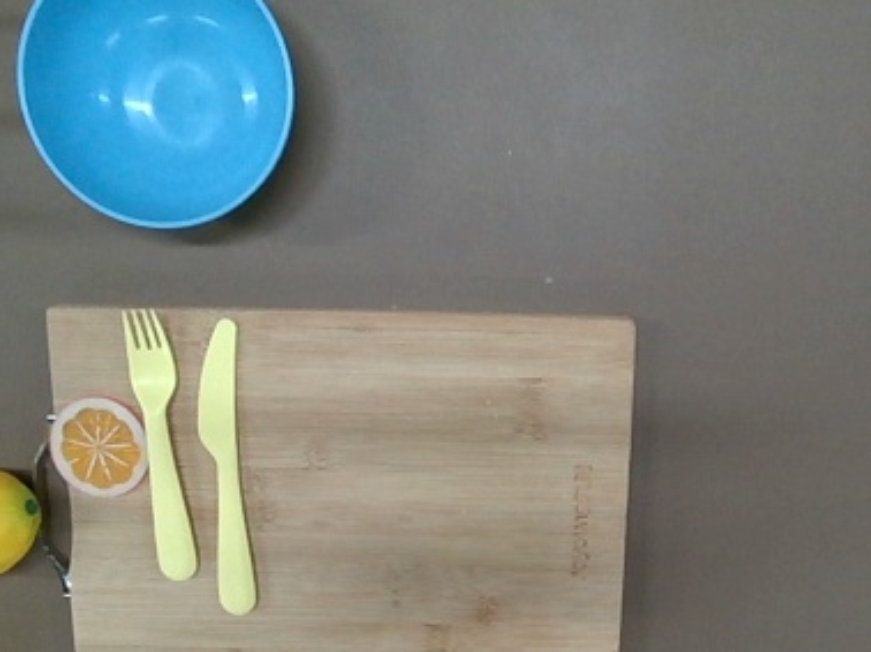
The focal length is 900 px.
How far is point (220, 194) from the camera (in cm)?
46.1
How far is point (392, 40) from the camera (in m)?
0.478
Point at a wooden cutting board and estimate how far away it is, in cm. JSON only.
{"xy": [436, 459], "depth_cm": 51.2}
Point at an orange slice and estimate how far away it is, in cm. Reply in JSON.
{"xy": [97, 438], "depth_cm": 50.6}
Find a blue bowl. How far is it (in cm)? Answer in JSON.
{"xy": [155, 58], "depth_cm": 46.4}
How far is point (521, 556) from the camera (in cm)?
52.3
